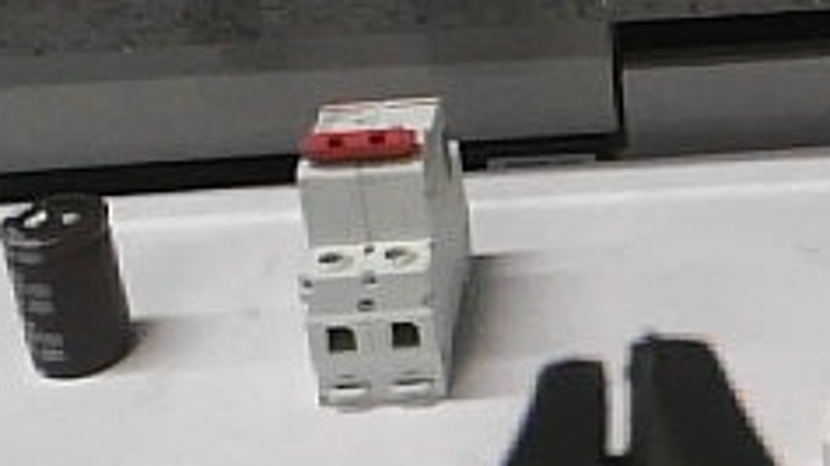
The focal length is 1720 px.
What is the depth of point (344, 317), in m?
0.468
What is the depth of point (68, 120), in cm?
59.8
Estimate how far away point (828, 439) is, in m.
0.417
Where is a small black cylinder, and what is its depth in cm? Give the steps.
Pixel: (57, 247)
Opposite edges: (47, 197), (91, 374)
Size in pixels = √((91 − 47)² + (374 − 197)²) = 182 px
Real size ≈ 5.3 cm
Depth = focal length × real size / size in pixels = 1720 × 5.3 / 182 = 50.1 cm
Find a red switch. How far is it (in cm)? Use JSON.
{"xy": [330, 141], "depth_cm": 47.1}
